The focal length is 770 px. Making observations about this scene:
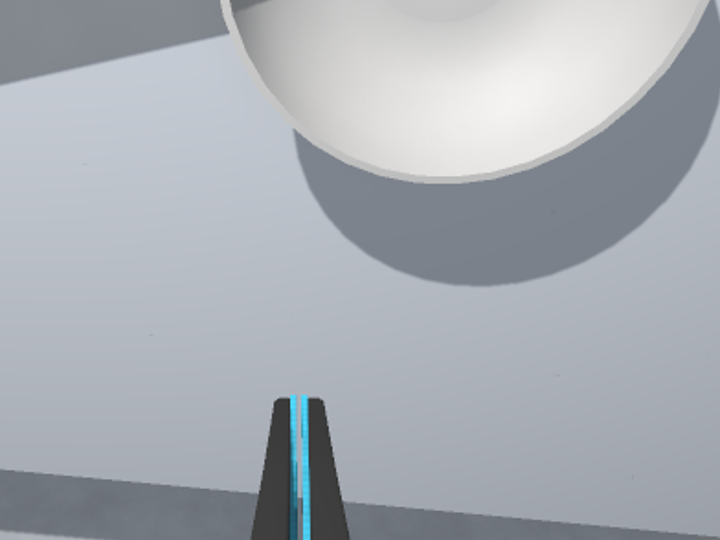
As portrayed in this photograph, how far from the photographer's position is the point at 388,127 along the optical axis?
29.4cm

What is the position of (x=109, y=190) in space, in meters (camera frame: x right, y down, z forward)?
(-0.110, -0.035, 0.330)

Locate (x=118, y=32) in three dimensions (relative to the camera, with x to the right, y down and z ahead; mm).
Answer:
(-93, -92, 292)

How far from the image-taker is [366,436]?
41.9 centimetres

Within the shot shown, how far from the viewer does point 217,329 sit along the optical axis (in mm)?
375

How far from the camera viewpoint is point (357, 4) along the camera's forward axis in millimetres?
287

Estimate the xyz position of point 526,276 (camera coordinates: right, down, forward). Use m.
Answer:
(0.076, 0.003, 0.365)

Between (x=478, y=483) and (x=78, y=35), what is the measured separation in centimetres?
31.3

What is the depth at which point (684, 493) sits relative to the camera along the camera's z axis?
17.76 inches

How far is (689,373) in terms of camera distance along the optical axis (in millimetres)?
401

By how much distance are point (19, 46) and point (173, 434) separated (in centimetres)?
21.7

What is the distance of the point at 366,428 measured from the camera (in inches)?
16.37

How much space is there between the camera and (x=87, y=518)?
640 mm

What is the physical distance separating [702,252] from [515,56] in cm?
13.5

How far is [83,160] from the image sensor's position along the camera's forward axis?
322mm
